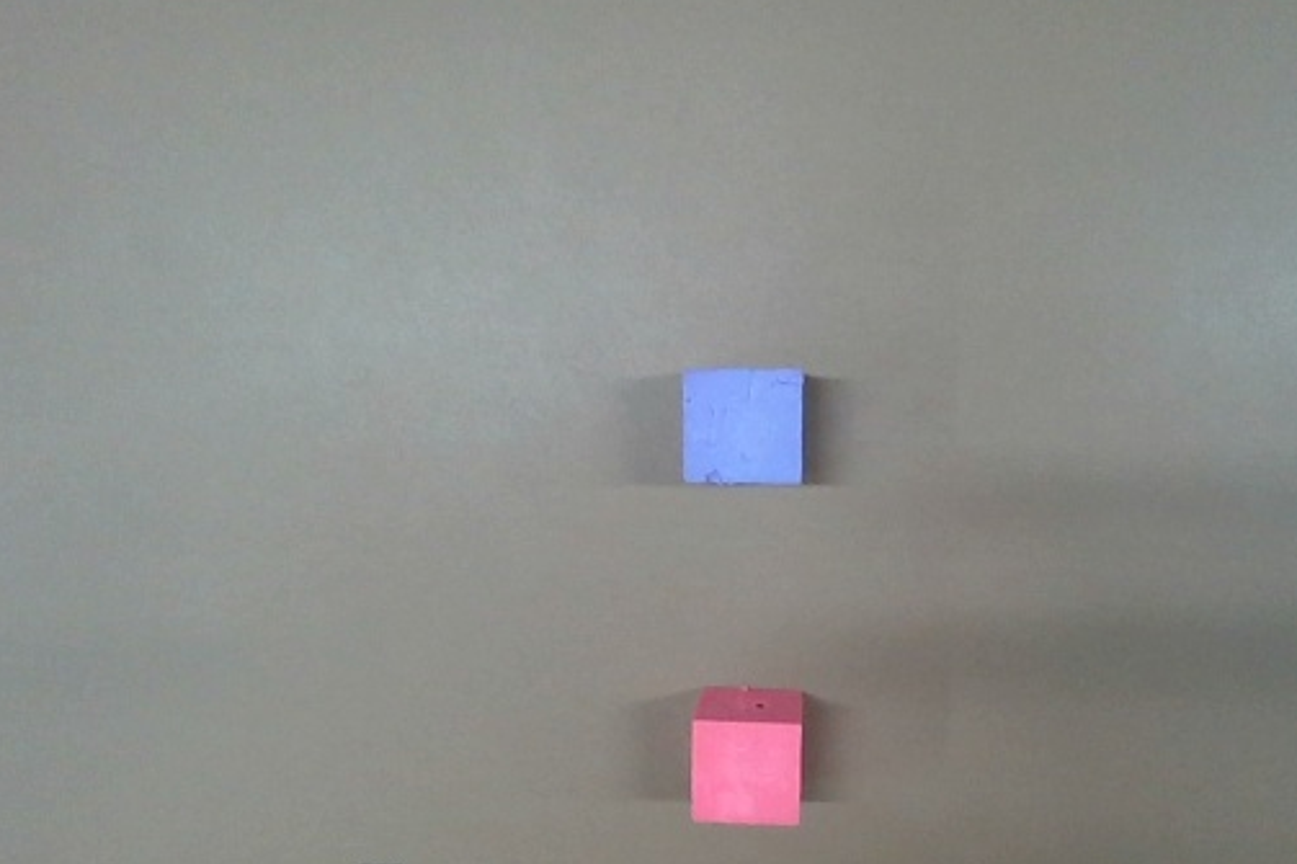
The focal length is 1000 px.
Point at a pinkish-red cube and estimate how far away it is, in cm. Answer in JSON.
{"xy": [749, 731], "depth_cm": 54.4}
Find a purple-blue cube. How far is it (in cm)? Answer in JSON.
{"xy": [743, 413], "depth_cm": 51.5}
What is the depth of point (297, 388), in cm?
57.7
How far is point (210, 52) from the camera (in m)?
0.55
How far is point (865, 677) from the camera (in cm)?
59.6
